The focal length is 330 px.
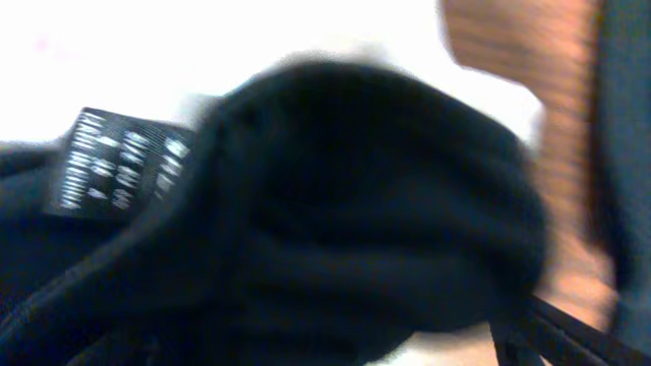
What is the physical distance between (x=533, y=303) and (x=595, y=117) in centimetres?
7.0

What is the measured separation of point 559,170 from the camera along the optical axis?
0.354ft

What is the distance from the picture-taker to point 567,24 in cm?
10.5

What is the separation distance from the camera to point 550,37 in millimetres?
105

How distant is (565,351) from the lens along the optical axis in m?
0.064

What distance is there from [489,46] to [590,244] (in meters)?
0.074

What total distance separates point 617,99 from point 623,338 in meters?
0.080

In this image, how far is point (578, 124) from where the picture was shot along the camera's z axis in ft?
0.351

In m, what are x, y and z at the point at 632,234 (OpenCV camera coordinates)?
(0.102, 0.017, 0.109)

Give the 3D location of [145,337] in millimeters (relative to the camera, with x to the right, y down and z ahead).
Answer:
(-44, 37, 79)

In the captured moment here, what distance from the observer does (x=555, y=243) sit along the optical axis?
0.110 metres

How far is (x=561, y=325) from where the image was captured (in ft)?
0.218

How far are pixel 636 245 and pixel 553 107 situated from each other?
2.14 inches

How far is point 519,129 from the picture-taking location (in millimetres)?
104
